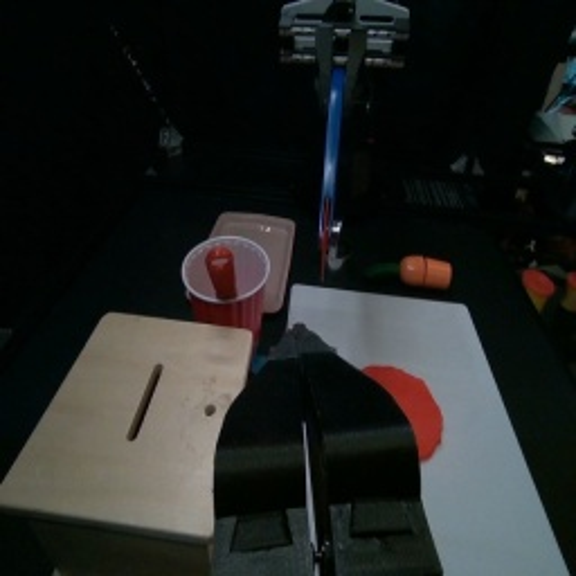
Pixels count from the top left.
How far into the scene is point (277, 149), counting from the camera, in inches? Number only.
30.3
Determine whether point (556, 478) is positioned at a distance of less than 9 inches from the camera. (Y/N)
N
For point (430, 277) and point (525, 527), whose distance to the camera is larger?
point (430, 277)
